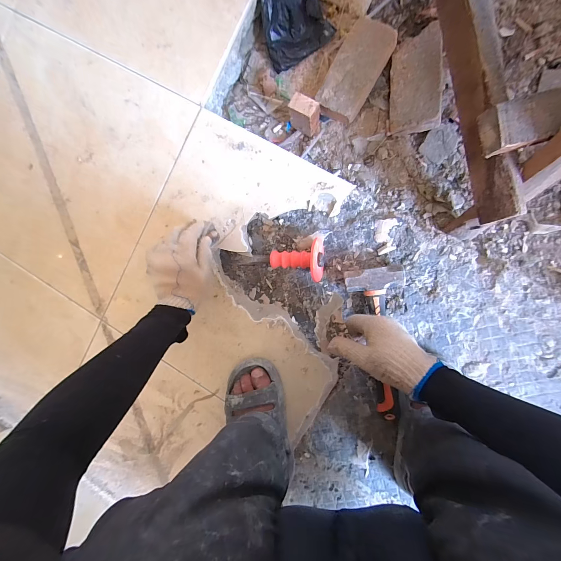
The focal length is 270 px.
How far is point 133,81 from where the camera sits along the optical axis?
1.842 feet

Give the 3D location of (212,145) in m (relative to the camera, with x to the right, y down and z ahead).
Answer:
(-0.135, -0.268, 0.537)

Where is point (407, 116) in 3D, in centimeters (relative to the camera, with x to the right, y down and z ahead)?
(24.8, -32.1, 52.9)

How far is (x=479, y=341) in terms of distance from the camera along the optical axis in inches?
19.18

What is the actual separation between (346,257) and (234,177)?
0.269 metres

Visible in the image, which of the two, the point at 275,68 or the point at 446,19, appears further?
the point at 275,68

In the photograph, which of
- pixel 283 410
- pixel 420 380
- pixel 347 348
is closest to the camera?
pixel 420 380

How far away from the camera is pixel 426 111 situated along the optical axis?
20.27 inches

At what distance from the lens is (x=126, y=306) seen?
1.941ft

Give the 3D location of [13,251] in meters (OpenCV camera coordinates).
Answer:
(-0.634, -0.070, 0.642)

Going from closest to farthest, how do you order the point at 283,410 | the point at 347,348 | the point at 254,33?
1. the point at 347,348
2. the point at 283,410
3. the point at 254,33

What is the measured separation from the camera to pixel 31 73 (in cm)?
60.8

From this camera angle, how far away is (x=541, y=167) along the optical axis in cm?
36.5

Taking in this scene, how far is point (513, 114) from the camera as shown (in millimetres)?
349

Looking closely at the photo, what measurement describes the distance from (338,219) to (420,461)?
40.9 cm

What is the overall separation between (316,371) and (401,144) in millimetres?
500

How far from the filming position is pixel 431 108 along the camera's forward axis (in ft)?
1.672

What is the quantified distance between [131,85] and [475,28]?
2.008 ft

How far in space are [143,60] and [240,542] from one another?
0.782m

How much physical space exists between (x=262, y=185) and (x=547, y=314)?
1.823ft

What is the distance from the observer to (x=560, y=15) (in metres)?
0.526

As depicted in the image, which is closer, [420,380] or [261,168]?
[420,380]
